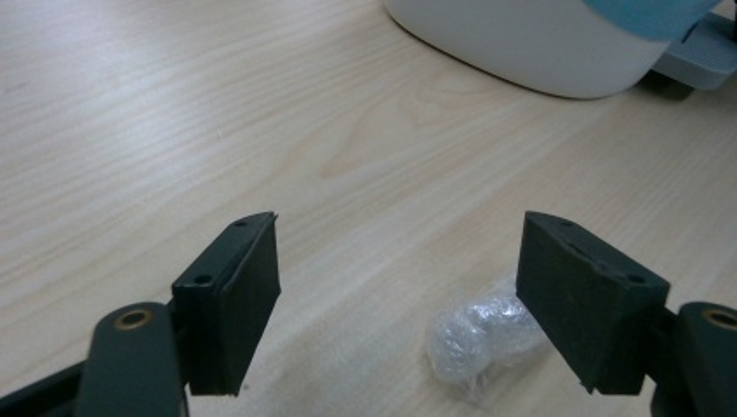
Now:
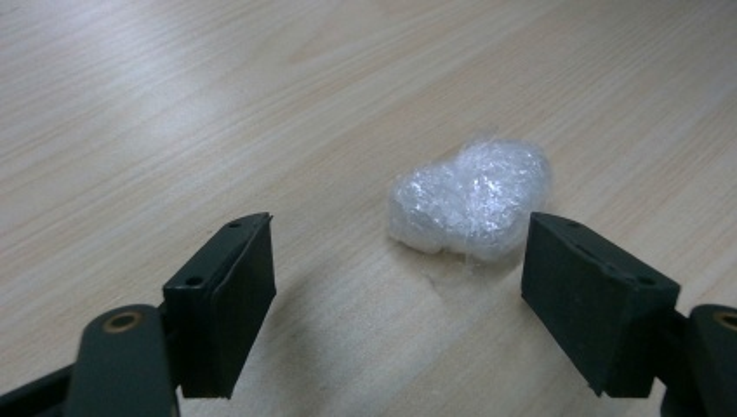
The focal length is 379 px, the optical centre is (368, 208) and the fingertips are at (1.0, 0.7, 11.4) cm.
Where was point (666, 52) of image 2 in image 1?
[679, 195]
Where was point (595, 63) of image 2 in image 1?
[617, 202]
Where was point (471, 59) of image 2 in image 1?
[502, 188]
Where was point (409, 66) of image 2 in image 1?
[442, 191]
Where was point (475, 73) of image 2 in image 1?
[506, 205]
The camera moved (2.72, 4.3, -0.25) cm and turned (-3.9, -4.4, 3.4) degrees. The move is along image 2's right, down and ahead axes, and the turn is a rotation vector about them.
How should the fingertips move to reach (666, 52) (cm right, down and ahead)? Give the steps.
Same point in image 1: (679, 195)
Lens distortion: small
Corrected for the turn = (679, 195) rotated by (3.9, 4.4, -3.4) degrees = (731, 146)
Shift in y = 146 - 52 = 94 px
Pixels from centre = 146 - 208 = -62 px
Depth = (focal length * move down - pixels from centre * move ahead) / shift = (379 * 4.3 - (-62) * (-0.25)) / 94 = (1629.7 - 15.5) / 94 = 1614.2 / 94 = 17.2 cm
Right of the camera: about 13.7 cm
Down from the camera: about -7.1 cm
Offset = (right, down, depth) - fingertips = (13.7, -7.1, 17.2) - (1.0, 0.7, 11.4) = (12.7, -7.8, 5.8) cm
Between the fingers? no
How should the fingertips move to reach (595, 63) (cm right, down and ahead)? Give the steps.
Same point in image 1: (617, 202)
Lens distortion: small
Corrected for the turn = (617, 202) rotated by (3.9, 4.4, -3.4) degrees = (661, 158)
Shift in y = 158 - 63 = 95 px
Pixels from centre = 158 - 208 = -50 px
Depth = (focal length * move down - pixels from centre * move ahead) / shift = (379 * 4.3 - (-50) * (-0.25)) / 95 = (1629.7 - 12.5) / 95 = 1617.2 / 95 = 17.0 cm
Right of the camera = (x - centre x) * depth / focal length = (595 - 368) * 17.0 / 379 = 10.2 cm
Down from the camera = (y - centre y) * depth / focal length = (63 - 208) * 17.0 / 379 = -6.5 cm
Offset = (right, down, depth) - fingertips = (10.2, -6.5, 17.0) - (1.0, 0.7, 11.4) = (9.2, -7.2, 5.6) cm
Between the fingers? no
